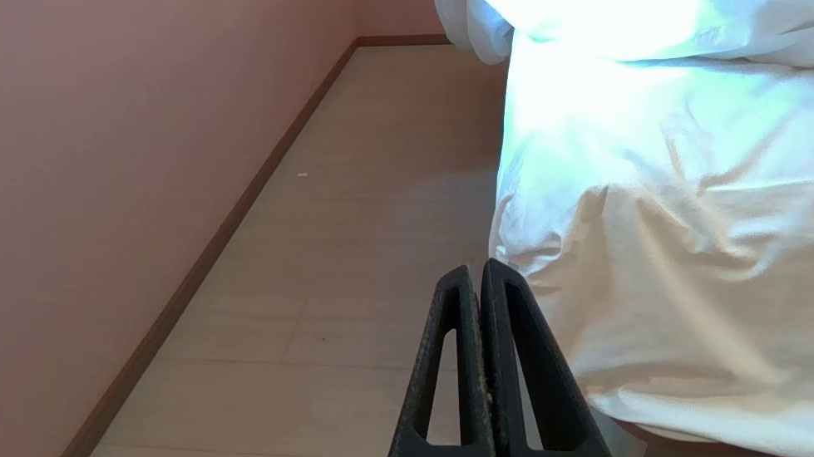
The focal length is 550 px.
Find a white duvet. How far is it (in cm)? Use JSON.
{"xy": [726, 226], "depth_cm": 42.3}
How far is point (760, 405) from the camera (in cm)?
50.6
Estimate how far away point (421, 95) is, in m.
1.96
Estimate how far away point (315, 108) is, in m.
1.93
